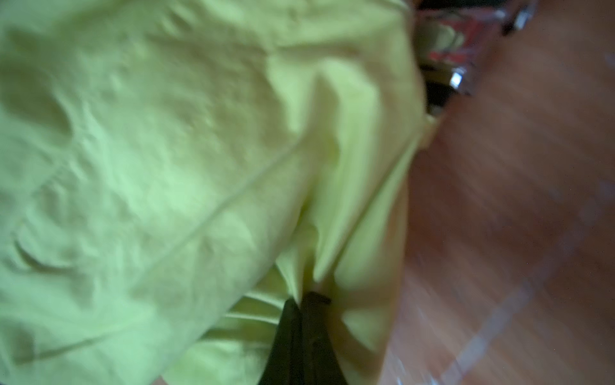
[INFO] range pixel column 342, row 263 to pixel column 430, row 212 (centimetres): 5.4
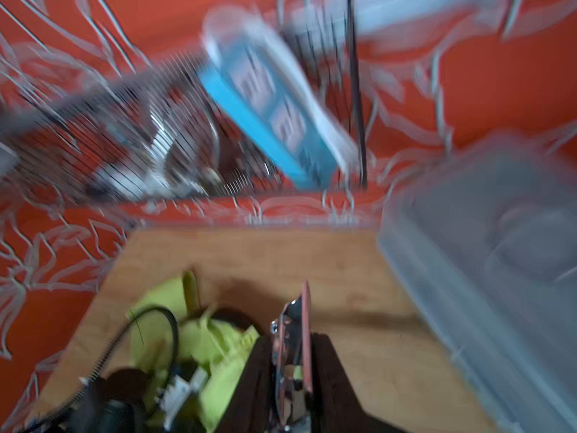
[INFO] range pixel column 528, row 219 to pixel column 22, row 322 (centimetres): 101.2
